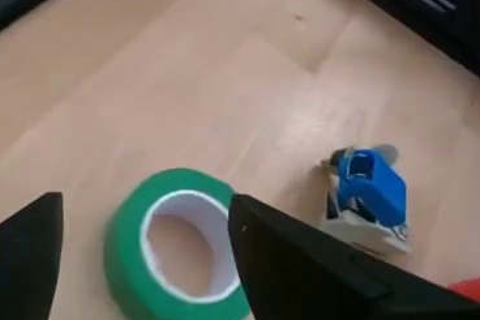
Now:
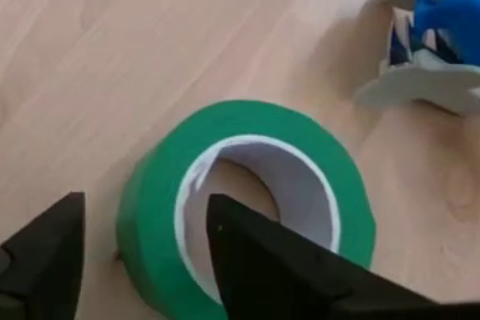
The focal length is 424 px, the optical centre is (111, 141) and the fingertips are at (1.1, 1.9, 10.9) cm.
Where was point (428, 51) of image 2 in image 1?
[351, 211]
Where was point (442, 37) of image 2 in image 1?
[360, 202]
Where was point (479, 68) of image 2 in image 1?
[383, 225]
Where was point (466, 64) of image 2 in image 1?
[375, 222]
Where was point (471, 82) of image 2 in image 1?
[381, 234]
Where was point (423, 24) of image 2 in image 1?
[345, 193]
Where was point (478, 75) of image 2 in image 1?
[383, 229]
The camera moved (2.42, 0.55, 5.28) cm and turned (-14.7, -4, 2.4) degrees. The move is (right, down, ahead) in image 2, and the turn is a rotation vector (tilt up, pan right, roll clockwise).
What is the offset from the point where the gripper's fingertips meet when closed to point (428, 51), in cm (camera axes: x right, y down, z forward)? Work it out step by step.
Match in image 1: (351, 211)
Lens distortion: small
With the camera's turn undone = (351, 211) rotated by (14.7, 4, -2.4) degrees = (391, 91)
Disparity in y = 91 - 51 = 40 px
Pixels from centre = 91 - 141 = -50 px
Depth = (focal length * move down - pixels from centre * move ahead) / disparity = (424 * 0.55 - (-50) * 5.28) / 40 = (233.2 - (-264)) / 40 = 497.2 / 40 = 12.4 cm
Right of the camera = (x - centre x) * depth / focal length = (428 - 111) * 12.4 / 424 = 9.3 cm
Down from the camera = (y - centre y) * depth / focal length = (51 - 141) * 12.4 / 424 = -2.6 cm
From the fingertips = (right, down, depth) - fingertips = (9.3, -2.6, 12.4) - (1.1, 1.9, 10.9) = (8.2, -4.5, 1.5) cm
Between the fingers? no
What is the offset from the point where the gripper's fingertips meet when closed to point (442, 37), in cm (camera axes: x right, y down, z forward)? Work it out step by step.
Match in image 1: (360, 202)
Lens distortion: small
With the camera's turn undone = (360, 202) rotated by (14.7, 4, -2.4) degrees = (402, 81)
Disparity in y = 81 - 37 = 44 px
Pixels from centre = 81 - 141 = -60 px
Depth = (focal length * move down - pixels from centre * move ahead) / disparity = (424 * 0.55 - (-60) * 5.28) / 44 = (233.2 - (-316.8)) / 44 = 550 / 44 = 12.5 cm
Right of the camera = (x - centre x) * depth / focal length = (442 - 111) * 12.5 / 424 = 9.8 cm
Down from the camera = (y - centre y) * depth / focal length = (37 - 141) * 12.5 / 424 = -3.1 cm
From the fingertips = (right, down, depth) - fingertips = (9.8, -3.1, 12.5) - (1.1, 1.9, 10.9) = (8.7, -5.0, 1.6) cm
Between the fingers? no
